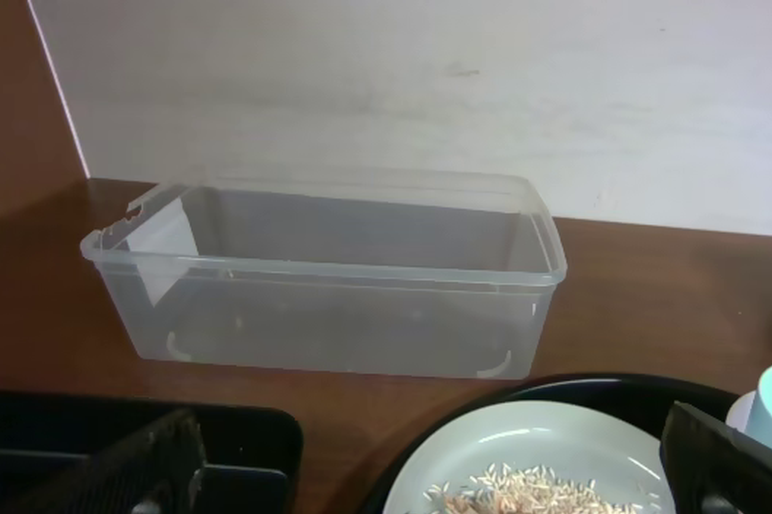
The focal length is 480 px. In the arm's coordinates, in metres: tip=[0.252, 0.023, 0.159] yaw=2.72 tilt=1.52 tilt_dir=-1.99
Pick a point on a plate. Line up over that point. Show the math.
Plate: at (552, 446)
Where the gripper would land: below the picture
Gap right in the picture ~ 0.081 m
Gap up in the picture ~ 0.133 m
Picture right, in the arm's axes = (cos(yaw), sin(yaw)) = (cos(2.72), sin(2.72)) = (-0.912, 0.409)
Picture up, in the arm's axes = (-sin(yaw), cos(yaw)) = (-0.409, -0.912)
Move = gap right * picture right + gap up * picture up = 0.081 * (-0.912, 0.409) + 0.133 * (-0.409, -0.912) = (-0.128, -0.088) m
Target = tip + move = (0.252, 0.023) + (-0.128, -0.088) = (0.124, -0.065) m
Length of the move = sqrt((-0.128)**2 + (-0.088)**2) = 0.155 m
Already lined up (within 0.02 m)? 0.155 >= 0.02, so no
